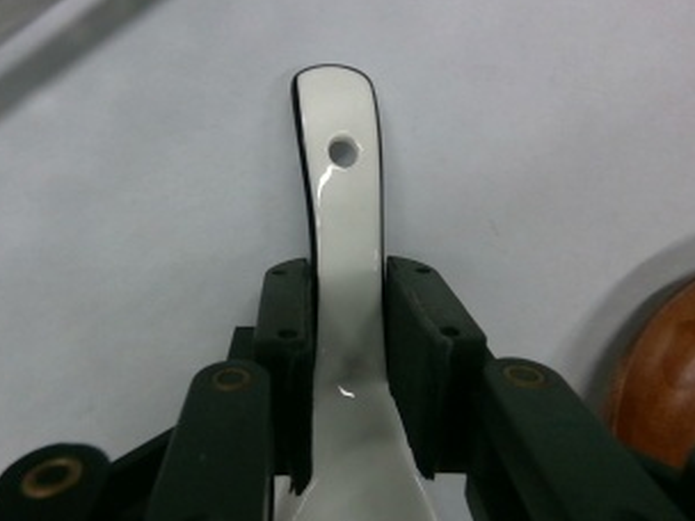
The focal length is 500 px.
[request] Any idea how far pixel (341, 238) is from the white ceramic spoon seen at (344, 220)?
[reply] It comes to 3 mm.
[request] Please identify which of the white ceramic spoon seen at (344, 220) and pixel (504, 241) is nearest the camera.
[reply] The white ceramic spoon seen at (344, 220) is closest.
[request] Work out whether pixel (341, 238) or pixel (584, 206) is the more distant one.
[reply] The more distant is pixel (584, 206).
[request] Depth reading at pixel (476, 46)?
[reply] The camera is 110 mm from pixel (476, 46).
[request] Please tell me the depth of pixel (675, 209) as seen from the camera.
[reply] It's roughly 119 mm from the lens.
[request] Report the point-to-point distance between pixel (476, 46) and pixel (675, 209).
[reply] Approximately 59 mm.
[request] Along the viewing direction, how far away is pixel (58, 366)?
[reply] Estimated at 101 mm.
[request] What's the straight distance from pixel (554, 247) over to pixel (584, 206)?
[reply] Close to 11 mm.
